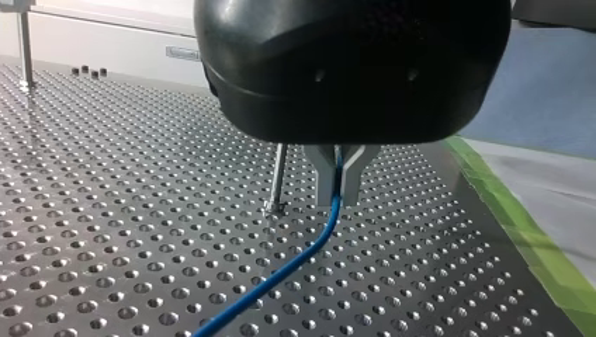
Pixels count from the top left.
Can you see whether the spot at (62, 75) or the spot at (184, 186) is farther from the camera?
The spot at (62, 75) is further.
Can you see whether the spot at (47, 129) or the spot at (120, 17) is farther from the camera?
The spot at (120, 17) is further.
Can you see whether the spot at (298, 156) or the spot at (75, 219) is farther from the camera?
The spot at (298, 156) is further.
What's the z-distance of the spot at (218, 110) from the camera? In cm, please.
Its depth is about 58.5 cm.
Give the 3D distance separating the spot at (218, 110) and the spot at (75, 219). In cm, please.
I'd say 33.2 cm.
